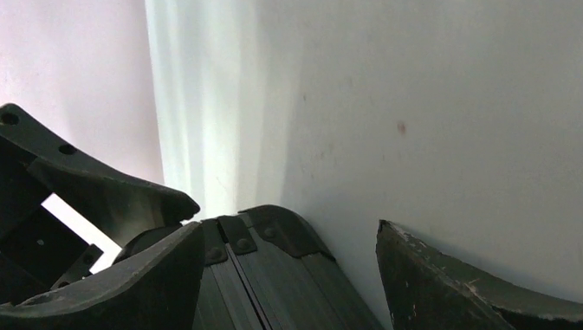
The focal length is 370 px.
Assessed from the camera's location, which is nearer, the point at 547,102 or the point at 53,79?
the point at 547,102

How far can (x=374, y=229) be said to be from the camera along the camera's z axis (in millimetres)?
152

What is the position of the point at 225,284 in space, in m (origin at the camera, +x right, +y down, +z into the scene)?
(-0.028, 0.051, 0.157)

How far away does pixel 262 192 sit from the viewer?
25.7cm

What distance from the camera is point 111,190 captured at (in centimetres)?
19.0

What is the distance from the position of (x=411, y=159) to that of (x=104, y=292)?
9.9cm

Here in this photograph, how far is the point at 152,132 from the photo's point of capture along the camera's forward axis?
70.1 cm

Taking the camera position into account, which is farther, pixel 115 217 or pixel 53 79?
pixel 53 79

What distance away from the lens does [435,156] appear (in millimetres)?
118

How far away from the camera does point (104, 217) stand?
20.3cm

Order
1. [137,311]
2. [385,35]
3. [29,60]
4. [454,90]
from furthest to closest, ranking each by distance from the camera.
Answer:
[29,60] → [385,35] → [454,90] → [137,311]

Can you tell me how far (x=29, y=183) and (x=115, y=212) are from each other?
0.05 metres

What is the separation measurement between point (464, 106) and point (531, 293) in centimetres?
5.4

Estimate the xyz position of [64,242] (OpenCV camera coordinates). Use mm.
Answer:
(-133, 45, 216)

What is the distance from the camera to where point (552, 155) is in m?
0.09

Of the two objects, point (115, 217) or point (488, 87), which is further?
point (115, 217)

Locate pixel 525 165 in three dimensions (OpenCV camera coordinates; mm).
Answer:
(59, 0, 93)

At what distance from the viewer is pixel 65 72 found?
0.58 metres

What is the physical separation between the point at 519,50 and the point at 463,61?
0.01 m

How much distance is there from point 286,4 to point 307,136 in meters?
0.06

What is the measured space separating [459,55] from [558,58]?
0.085 feet

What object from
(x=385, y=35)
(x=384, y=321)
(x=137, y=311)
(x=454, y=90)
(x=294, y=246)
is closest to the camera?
(x=137, y=311)

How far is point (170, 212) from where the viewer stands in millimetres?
187
